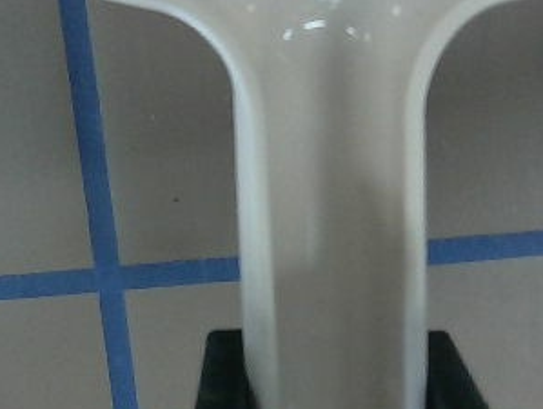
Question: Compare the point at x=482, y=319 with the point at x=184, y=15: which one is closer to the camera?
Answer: the point at x=184, y=15

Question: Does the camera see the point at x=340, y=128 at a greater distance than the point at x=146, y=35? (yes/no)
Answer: no

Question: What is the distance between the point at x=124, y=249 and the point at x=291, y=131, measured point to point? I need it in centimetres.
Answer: 19.4 cm

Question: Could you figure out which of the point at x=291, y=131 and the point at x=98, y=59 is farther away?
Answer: the point at x=98, y=59

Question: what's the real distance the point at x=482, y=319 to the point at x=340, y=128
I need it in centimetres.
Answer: 20.6 cm

